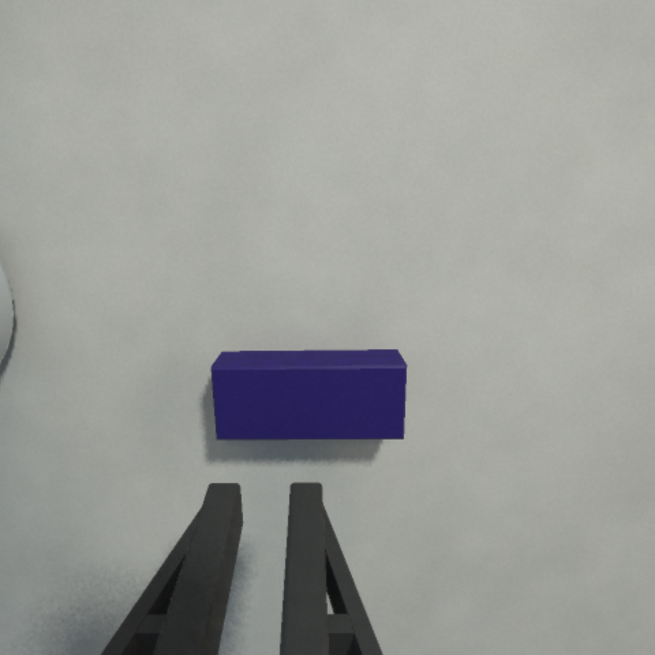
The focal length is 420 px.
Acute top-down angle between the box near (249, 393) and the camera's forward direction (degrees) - 86 deg
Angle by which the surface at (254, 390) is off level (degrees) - 0 deg
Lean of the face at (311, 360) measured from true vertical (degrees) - 2 deg
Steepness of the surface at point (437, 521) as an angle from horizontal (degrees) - 0 deg
